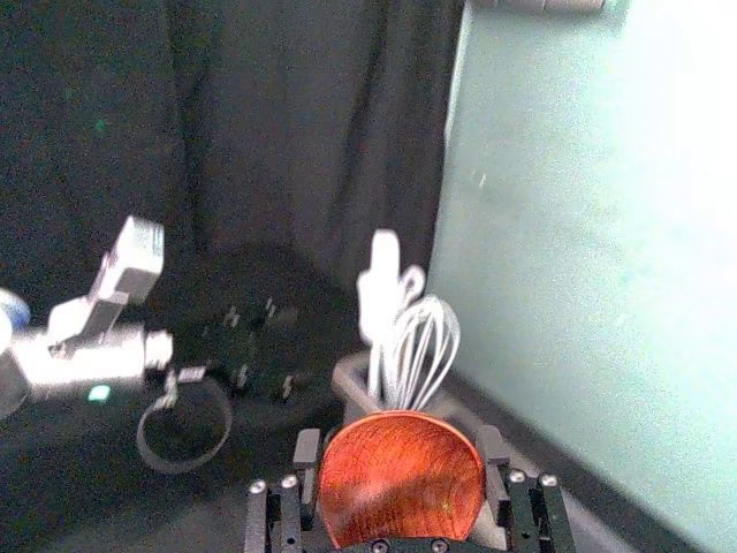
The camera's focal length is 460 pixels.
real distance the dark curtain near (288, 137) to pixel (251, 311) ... 18 inches
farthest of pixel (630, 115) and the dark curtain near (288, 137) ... the dark curtain near (288, 137)
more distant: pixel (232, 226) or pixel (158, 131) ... pixel (232, 226)
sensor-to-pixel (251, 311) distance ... 19 inches
